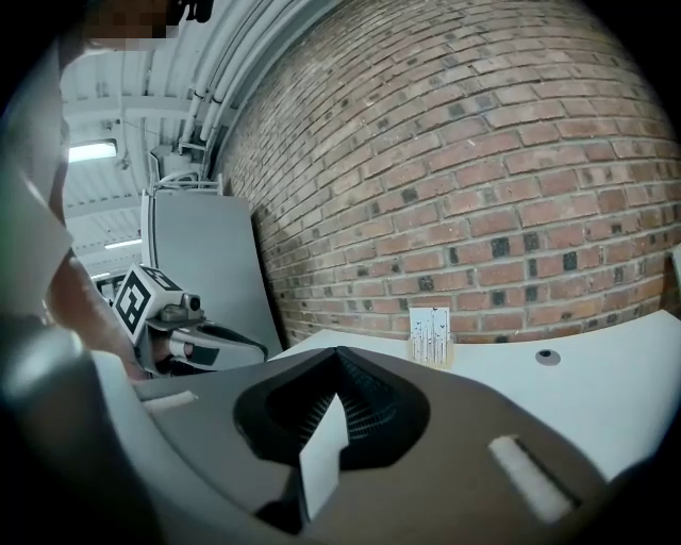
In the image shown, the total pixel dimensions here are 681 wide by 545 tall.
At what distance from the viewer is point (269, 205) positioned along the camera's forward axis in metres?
0.801

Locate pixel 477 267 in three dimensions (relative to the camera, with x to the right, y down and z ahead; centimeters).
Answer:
(32.4, -0.8, 30.9)

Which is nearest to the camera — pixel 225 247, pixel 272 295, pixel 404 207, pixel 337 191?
pixel 404 207

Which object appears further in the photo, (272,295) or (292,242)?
(272,295)

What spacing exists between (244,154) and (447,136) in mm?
1307

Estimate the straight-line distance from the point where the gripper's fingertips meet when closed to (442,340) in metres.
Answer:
0.320

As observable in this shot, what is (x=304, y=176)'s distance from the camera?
23.53 inches

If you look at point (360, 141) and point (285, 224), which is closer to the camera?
point (360, 141)

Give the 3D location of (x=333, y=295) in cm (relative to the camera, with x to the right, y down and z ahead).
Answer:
(-2.2, 9.4, 62.0)

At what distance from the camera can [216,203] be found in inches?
26.88

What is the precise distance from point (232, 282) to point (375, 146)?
836 mm

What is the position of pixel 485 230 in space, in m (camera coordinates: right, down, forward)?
(0.331, -0.092, 0.283)

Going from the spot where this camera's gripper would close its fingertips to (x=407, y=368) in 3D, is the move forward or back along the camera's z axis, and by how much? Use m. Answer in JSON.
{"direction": "back", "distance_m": 0.031}

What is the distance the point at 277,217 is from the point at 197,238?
405mm

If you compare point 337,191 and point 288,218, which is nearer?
point 337,191

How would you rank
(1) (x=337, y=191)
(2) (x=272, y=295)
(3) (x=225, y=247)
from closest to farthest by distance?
(1) (x=337, y=191) < (3) (x=225, y=247) < (2) (x=272, y=295)

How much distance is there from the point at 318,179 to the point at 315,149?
0.130m

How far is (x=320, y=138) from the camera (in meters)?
0.510

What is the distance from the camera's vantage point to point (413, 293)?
0.423m

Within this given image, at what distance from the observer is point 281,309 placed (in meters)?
0.920

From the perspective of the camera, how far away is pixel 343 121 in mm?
438

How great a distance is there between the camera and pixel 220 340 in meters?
0.136

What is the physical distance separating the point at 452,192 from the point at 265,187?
89.1cm

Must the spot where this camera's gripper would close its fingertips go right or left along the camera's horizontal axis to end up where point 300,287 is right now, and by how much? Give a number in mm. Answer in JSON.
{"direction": "left", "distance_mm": 176}

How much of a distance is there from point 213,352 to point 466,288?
0.482m

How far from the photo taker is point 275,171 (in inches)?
28.50

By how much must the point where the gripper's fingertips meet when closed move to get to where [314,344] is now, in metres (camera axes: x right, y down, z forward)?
(-0.085, 0.219, 0.458)
